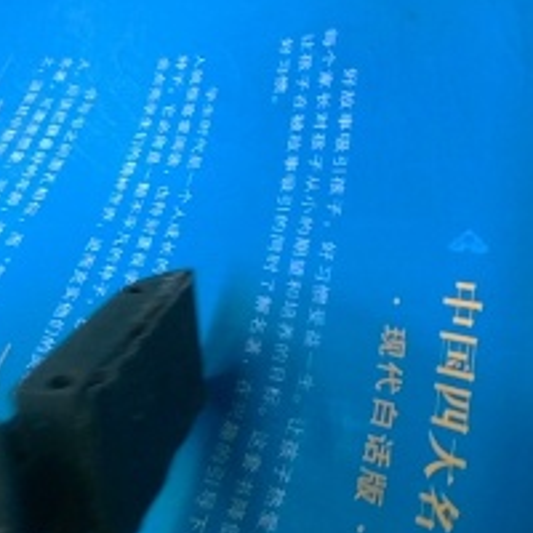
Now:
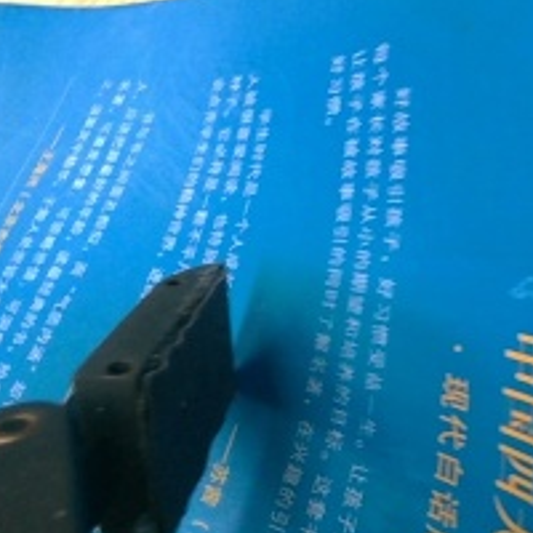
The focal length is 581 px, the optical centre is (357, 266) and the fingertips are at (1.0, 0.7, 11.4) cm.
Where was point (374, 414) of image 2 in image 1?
[312, 369]
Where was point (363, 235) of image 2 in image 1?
[307, 203]
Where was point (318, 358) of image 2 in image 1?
[258, 319]
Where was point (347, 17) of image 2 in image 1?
[298, 2]
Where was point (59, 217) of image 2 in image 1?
out of view
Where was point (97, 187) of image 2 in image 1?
[35, 160]
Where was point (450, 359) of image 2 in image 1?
[389, 311]
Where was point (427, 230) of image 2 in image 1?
[370, 193]
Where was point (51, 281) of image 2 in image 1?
out of view
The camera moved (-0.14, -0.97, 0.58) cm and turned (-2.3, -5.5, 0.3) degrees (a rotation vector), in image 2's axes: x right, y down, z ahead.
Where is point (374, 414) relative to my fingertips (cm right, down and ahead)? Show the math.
In image 1: (312, 369)
Lens distortion: small
Corrected for the turn = (312, 369) rotated by (2.3, 5.5, -0.3) degrees = (368, 345)
Disparity in y = 345 - 414 = -69 px
Pixels from centre = 345 - 266 = 79 px
Depth = (focal length * move down - pixels from centre * move ahead) / disparity = (581 * (-0.97) - 79 * 0.58) / (-69) = (-563.57 - 45.82) / (-69) = -609.39 / (-69) = 8.8 cm
Right of the camera = (x - centre x) * depth / focal length = (374 - 357) * 8.8 / 581 = 0.3 cm
Down from the camera = (y - centre y) * depth / focal length = (414 - 266) * 8.8 / 581 = 2.2 cm
Offset = (right, down, depth) - fingertips = (0.3, 2.2, 8.8) - (1.0, 0.7, 11.4) = (-0.7, 1.5, -2.6) cm
Would the fingertips close on that exact spot? maybe
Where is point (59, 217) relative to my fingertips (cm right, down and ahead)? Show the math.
In image 1: out of view, so can't triangulate
Depth by eye: about 13.6 cm
Right of the camera = (x - centre x) * depth / focal length = (59 - 357) * 13.6 / 581 = -7.0 cm
Down from the camera = (y - centre y) * depth / focal length = (217 - 266) * 13.6 / 581 = -1.1 cm
Offset = (right, down, depth) - fingertips = (-7.0, -1.1, 13.6) - (1.0, 0.7, 11.4) = (-8.0, -1.8, 2.2) cm
Would the fingertips close on that exact spot? no
